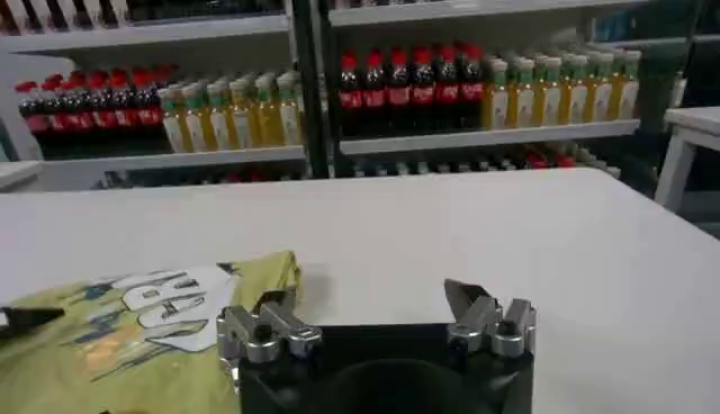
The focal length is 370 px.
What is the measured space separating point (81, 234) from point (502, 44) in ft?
4.421

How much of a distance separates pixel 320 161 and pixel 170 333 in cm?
79.3

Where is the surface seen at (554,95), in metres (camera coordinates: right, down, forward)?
(0.550, -0.345, 1.073)

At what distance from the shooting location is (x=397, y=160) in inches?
52.44

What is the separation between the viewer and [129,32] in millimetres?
1016

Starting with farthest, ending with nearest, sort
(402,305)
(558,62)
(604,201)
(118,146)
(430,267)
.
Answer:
(118,146), (558,62), (604,201), (430,267), (402,305)

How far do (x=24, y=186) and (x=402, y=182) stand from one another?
928 mm

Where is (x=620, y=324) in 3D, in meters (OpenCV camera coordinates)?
(0.204, 0.088, 0.293)

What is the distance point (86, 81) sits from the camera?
3.874 feet

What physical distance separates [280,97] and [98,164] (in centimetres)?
60.8

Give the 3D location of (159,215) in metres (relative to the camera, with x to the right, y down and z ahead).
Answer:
(-0.308, 0.002, 0.555)

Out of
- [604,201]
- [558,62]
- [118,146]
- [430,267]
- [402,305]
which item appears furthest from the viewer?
[118,146]

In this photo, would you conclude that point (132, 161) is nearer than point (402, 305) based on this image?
No

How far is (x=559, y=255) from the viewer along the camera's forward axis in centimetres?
38.8

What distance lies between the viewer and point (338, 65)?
3.479 feet

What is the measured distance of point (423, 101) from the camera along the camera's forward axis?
1.095m

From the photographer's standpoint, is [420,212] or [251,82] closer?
[420,212]

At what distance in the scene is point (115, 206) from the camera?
1.974 feet

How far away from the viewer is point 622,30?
4.115 ft

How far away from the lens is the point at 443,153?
52.56 inches

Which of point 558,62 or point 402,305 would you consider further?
point 558,62

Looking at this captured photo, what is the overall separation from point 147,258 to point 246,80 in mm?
851

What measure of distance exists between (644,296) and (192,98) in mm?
1172
